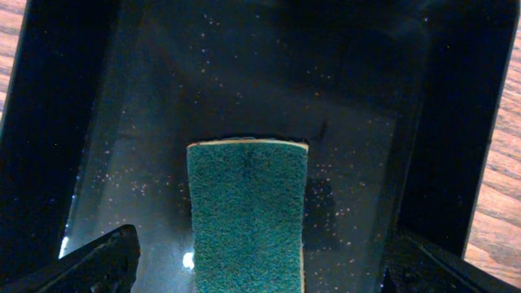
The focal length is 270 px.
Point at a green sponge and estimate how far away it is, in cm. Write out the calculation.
Pixel: (247, 214)
Endpoints: (191, 215), (302, 215)
Span in pixels = 302 - 191 = 111 px
Physical span ≈ 5.5 cm
Depth = focal length * physical span / span in pixels = 270 * 5.5 / 111 = 13.4 cm
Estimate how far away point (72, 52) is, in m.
0.119
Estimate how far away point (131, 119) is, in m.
0.140
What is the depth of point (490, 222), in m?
0.149
